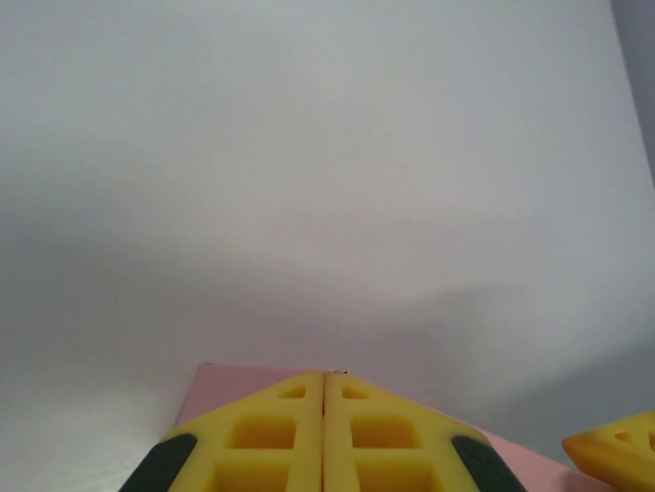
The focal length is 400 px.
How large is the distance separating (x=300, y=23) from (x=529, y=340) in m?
0.253

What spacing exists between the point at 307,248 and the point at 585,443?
0.139 m

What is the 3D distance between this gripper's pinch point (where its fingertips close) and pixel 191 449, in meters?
0.040

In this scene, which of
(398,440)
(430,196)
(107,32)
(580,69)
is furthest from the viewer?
(580,69)

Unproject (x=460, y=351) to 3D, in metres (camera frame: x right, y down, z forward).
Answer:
(0.082, 0.063, 0.240)

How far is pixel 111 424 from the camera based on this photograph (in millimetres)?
140

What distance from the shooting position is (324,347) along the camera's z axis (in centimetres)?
19.2

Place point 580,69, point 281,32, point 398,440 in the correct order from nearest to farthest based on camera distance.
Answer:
1. point 398,440
2. point 281,32
3. point 580,69

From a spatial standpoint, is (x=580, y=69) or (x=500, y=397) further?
(x=580, y=69)

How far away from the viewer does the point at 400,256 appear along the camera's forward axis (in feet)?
0.756

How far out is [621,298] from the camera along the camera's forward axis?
1.220 ft

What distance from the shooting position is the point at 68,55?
0.152 m

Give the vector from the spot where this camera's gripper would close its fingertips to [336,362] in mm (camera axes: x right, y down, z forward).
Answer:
(4, 21, 100)

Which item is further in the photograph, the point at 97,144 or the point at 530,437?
the point at 530,437

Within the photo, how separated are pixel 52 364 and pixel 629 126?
561 millimetres

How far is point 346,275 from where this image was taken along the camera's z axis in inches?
8.18

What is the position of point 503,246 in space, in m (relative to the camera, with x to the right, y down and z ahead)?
(0.127, 0.000, 0.284)

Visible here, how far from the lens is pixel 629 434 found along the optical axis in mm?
146

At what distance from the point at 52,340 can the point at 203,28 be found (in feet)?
0.478

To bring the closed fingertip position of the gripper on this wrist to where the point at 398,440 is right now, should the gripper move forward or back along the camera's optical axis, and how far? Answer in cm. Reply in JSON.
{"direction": "back", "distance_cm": 2.2}

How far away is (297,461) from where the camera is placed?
5.7 centimetres

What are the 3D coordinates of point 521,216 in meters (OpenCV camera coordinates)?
(0.150, -0.022, 0.303)

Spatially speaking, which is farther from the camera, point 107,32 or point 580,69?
point 580,69

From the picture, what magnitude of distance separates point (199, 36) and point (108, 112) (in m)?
0.057

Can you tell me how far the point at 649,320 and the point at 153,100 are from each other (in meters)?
0.481

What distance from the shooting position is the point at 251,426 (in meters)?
0.071

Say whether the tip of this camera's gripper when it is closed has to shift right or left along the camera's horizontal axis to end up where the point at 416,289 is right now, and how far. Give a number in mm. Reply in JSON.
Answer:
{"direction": "right", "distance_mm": 51}
